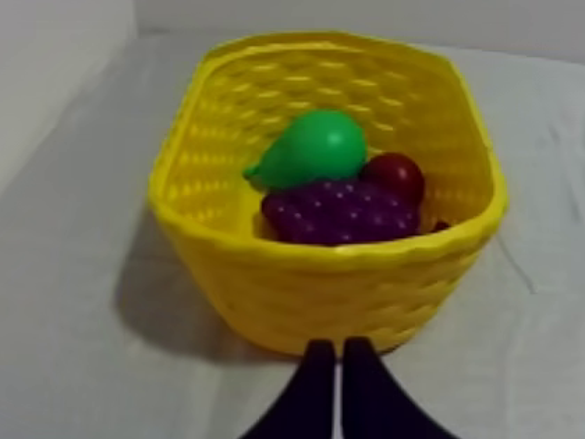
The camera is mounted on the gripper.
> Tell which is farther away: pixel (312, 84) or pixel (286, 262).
pixel (312, 84)
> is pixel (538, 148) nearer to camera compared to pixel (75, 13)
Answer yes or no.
yes
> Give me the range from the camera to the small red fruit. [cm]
about 38.0 centimetres
